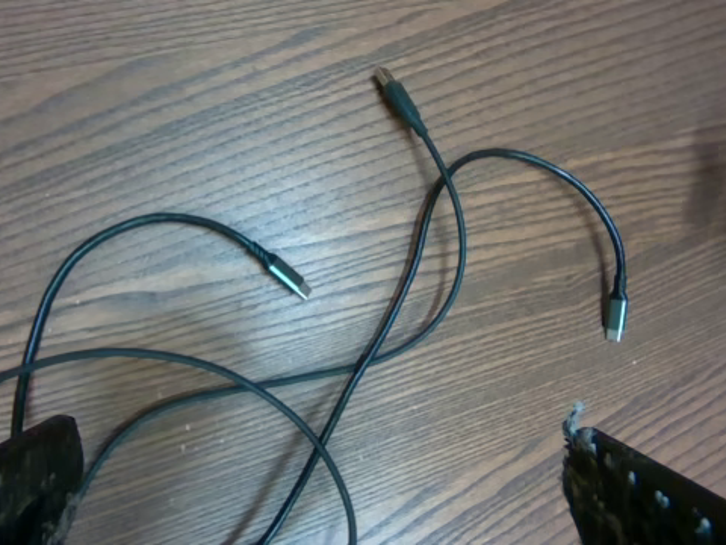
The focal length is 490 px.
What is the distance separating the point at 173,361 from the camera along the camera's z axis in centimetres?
25.7

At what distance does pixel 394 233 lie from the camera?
29.8cm

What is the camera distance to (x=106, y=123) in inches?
10.21

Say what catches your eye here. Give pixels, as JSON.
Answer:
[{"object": "cables", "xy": [430, 258]}]

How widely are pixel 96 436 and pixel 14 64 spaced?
0.663 feet

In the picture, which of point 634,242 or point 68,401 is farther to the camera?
point 634,242

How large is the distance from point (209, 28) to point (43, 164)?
0.121m

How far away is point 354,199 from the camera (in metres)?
0.293

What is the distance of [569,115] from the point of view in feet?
1.116

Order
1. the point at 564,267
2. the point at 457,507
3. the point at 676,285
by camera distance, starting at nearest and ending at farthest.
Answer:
the point at 457,507 → the point at 564,267 → the point at 676,285

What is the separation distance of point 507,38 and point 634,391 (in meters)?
0.248

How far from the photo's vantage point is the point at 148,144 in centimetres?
26.4

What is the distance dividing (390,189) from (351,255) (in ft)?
0.156

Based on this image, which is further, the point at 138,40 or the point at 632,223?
the point at 632,223

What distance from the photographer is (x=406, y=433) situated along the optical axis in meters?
0.289

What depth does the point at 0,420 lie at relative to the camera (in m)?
0.233

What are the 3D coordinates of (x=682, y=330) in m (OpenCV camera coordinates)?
(0.219, 0.040, 0.348)

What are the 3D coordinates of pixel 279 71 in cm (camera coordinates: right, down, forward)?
(-5.0, -11.9, 28.8)
